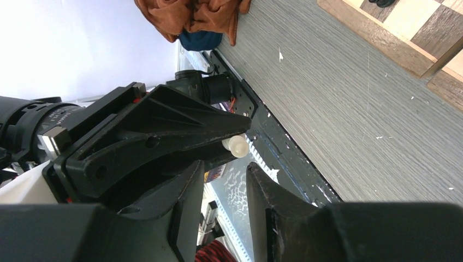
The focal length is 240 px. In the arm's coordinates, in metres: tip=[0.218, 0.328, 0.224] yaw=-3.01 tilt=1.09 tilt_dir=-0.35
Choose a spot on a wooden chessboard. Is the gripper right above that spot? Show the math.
Wooden chessboard: at (412, 29)
Where the gripper would land: (399, 106)
Error right in the picture ≈ 0.003 m
Error up in the picture ≈ 0.075 m
Picture right, in the arm's axes = (cos(yaw), sin(yaw)) = (cos(-3.01), sin(-3.01)) = (-0.991, -0.131)
Picture up, in the arm's axes = (-sin(yaw), cos(yaw)) = (0.131, -0.991)
Move = error right × picture right + error up × picture up = 0.003 × (-0.991, -0.131) + 0.075 × (0.131, -0.991) = (0.007, -0.075) m
New position = tip + move = (0.218, 0.328) + (0.007, -0.075) = (0.225, 0.253) m
Distance to move = √(0.007² + (-0.075)²) = 0.075 m
Lined up (within 0.02 m)? 0.075 ≥ 0.02, so no
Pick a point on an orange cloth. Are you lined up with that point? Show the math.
Orange cloth: at (195, 16)
Where the gripper would land: (399, 106)
Error right in the picture ≈ -0.358 m
Error up in the picture ≈ 0.090 m
Picture right, in the arm's axes = (cos(yaw), sin(yaw)) = (cos(-3.01), sin(-3.01)) = (-0.991, -0.131)
Picture up, in the arm's axes = (-sin(yaw), cos(yaw)) = (0.131, -0.991)
Move = error right × picture right + error up × picture up = -0.358 × (-0.991, -0.131) + 0.090 × (0.131, -0.991) = (0.367, -0.042) m
New position = tip + move = (0.218, 0.328) + (0.367, -0.042) = (0.585, 0.286) m
Distance to move = √(0.367² + (-0.042)²) = 0.369 m
Lined up (within 0.02 m)? 0.369 ≥ 0.02, so no
